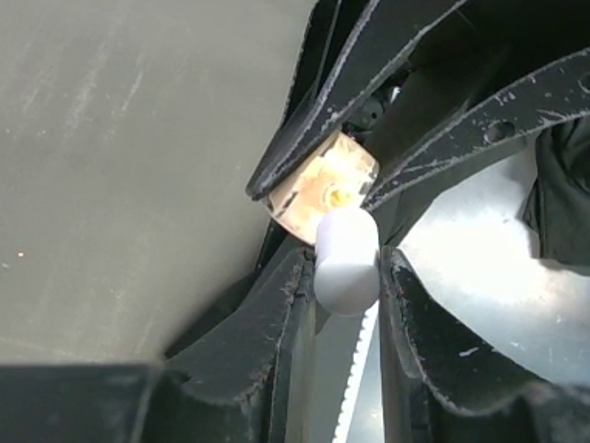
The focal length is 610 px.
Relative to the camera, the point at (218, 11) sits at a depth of 53.0 centimeters.
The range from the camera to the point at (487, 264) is 64.5 centimeters.
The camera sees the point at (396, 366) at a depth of 8.2 centimeters.
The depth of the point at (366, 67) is 17.2 centimeters.
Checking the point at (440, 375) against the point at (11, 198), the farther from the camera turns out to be the point at (11, 198).
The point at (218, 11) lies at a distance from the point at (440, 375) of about 50.6 centimeters.
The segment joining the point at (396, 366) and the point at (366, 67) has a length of 11.1 centimeters.
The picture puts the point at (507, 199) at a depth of 66.4 centimeters.
